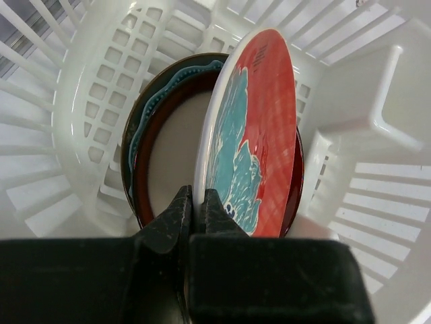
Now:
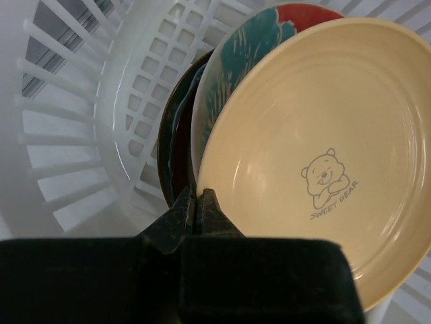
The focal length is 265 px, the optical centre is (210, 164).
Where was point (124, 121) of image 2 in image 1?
[83, 129]
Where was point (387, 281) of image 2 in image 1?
hidden
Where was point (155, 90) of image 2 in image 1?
[112, 97]
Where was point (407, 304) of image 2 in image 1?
hidden
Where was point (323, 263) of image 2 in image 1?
on the gripper
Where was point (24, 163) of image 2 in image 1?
out of view
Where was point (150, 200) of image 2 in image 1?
[114, 204]
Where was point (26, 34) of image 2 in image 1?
out of view
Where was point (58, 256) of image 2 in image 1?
on the gripper
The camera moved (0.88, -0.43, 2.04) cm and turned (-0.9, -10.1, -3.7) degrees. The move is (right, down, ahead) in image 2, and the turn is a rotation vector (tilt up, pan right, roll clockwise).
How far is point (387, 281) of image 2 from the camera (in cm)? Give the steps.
In image 1: hidden, so can't triangulate
Depth: about 19.8 cm
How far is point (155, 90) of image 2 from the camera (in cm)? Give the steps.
In image 1: (112, 97)
Lens distortion: small
Corrected for the turn = (112, 97) rotated by (0.9, 10.1, 3.7) degrees = (166, 91)
Shift in x = 166 - 155 = 11 px
Pixels from centre = 166 - 210 = -44 px
Depth = (focal length * move right - pixels from centre * move ahead) / shift = (265 * 0.88 - (-44) * 2.04) / 11 = (233.2 - (-89.76)) / 11 = 322.96 / 11 = 29.4 cm
